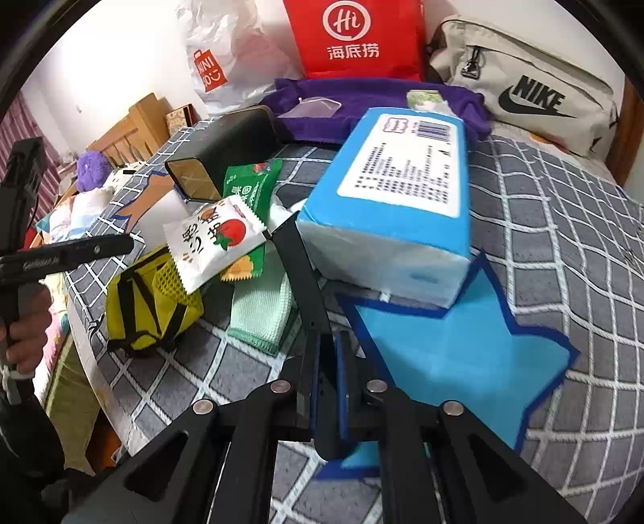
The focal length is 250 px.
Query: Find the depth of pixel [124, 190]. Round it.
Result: 34 cm.
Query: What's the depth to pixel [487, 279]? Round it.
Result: 14 cm.
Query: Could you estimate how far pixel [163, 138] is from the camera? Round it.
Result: 73 cm.
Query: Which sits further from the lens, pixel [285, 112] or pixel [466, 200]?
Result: Pixel [285, 112].
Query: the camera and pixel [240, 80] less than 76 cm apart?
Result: Yes.
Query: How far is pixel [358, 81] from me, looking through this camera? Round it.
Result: 34 cm.
